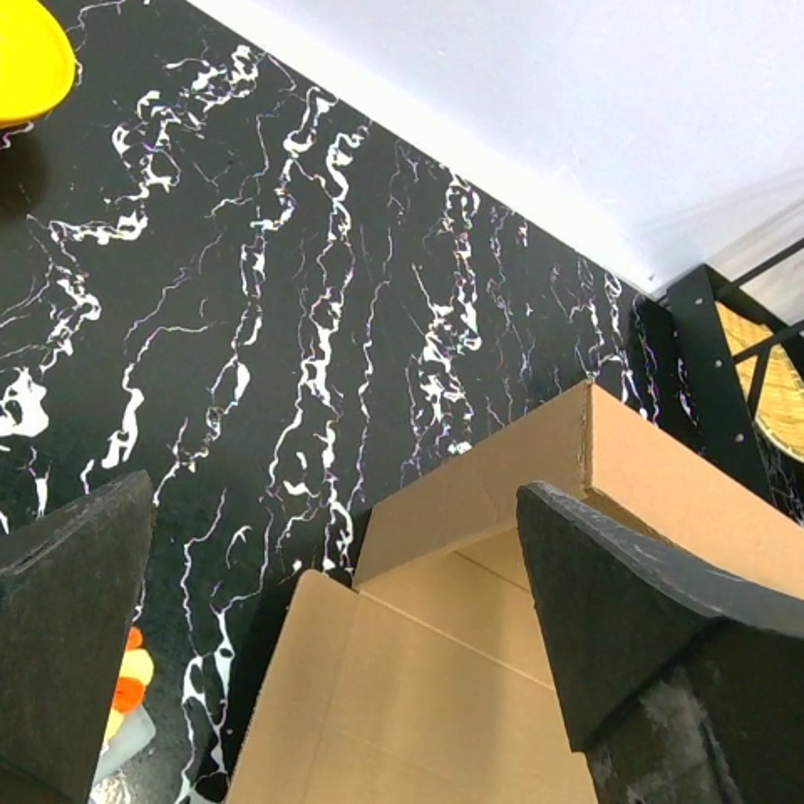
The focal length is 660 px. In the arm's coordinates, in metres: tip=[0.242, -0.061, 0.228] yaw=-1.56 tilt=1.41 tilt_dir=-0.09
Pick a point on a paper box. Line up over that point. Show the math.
Paper box: pixel (406, 690)
Going straight down, the gripper lands at: (115, 642)
Gap right in the image: about 0.170 m
Gap up in the image: about -0.012 m
Image right, in the arm's axes = (cos(yaw), sin(yaw)) = (cos(-1.56), sin(-1.56)) = (0.011, -1.000)
Image up, in the arm's axes = (-sin(yaw), cos(yaw)) = (1.000, 0.011)
Move = gap right * image right + gap up * image up = 0.170 * (0.011, -1.000) + (-0.012) * (1.000, 0.011) = (-0.010, -0.170) m
New position = tip + move = (0.242, -0.061) + (-0.010, -0.170) = (0.232, -0.231) m
Length of the move = sqrt((-0.010)^2 + (-0.170)^2) = 0.170 m
Already lined up (within 0.02 m)? 0.170 >= 0.02, so no
